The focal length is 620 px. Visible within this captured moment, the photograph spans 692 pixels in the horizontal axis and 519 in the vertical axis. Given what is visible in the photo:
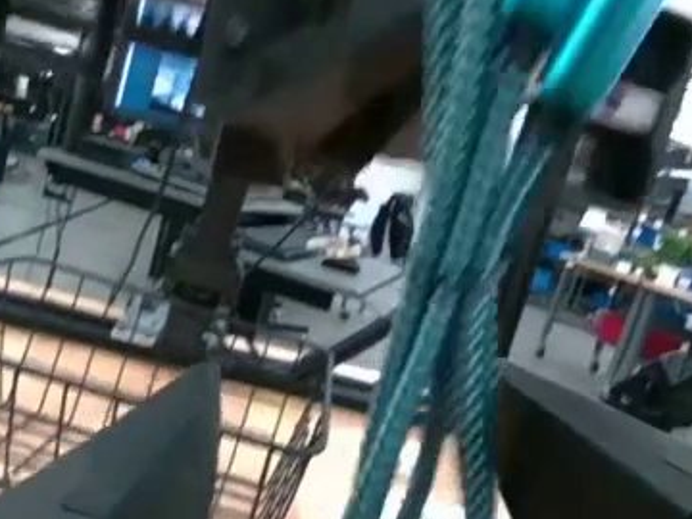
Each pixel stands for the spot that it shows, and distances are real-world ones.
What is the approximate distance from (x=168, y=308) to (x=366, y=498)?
68.2cm

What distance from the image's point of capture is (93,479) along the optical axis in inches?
2.48

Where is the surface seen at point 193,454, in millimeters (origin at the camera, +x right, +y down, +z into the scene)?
(-21, 27, 83)

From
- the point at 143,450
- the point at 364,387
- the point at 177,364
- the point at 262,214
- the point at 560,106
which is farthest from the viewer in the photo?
the point at 262,214

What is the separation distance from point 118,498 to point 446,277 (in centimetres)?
5.5

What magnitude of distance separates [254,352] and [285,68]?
67.5 cm

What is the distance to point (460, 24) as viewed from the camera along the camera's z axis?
0.088m

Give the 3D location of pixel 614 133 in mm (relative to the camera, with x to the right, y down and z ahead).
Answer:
(78, -37, 190)

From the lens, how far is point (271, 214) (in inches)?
62.22

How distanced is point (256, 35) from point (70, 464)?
0.343ft

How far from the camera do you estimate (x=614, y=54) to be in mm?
88

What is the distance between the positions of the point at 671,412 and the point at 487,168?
2.819ft

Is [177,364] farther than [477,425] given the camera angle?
Yes

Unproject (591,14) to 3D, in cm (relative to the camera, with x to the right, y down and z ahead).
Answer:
(3.2, -3.2, 8.6)

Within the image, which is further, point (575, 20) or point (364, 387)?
point (364, 387)

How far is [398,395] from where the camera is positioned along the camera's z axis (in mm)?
97

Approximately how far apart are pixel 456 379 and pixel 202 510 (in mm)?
43

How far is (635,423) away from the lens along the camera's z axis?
8.0 cm

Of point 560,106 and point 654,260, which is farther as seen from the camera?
point 654,260

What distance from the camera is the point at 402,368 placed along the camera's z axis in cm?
9.8

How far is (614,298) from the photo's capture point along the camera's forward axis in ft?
19.404

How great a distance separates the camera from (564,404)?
0.286ft

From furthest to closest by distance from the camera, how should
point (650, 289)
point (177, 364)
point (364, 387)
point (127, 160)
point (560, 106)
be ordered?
point (650, 289) > point (127, 160) > point (364, 387) > point (177, 364) > point (560, 106)
